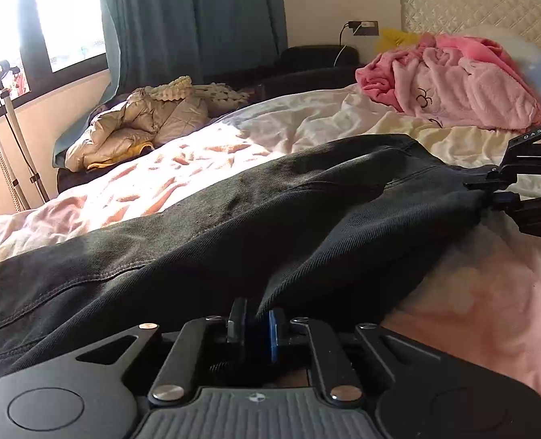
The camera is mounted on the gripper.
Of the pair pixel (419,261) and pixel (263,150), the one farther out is pixel (263,150).
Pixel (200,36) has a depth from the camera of 1.488 metres.
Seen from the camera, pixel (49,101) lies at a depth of 1.172 metres.
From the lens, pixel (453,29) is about 0.894 metres away.
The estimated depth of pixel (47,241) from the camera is 0.317 metres.
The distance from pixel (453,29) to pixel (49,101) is 1.927 metres.
